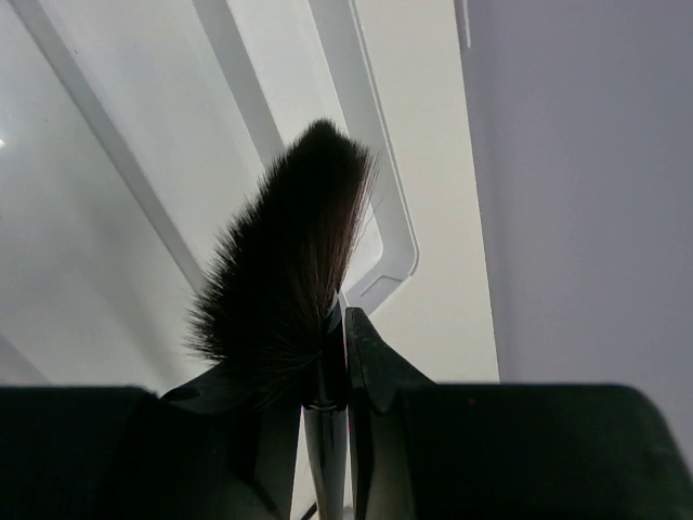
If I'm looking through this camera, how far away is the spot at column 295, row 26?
275 millimetres
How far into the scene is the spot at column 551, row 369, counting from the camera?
631 millimetres
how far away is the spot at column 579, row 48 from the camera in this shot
378 millimetres
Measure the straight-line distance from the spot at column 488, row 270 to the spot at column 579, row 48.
296 millimetres
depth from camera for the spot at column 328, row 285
108 millimetres
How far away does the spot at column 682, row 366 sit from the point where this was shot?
479 millimetres
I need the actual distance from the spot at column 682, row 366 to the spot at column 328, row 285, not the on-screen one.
552 millimetres
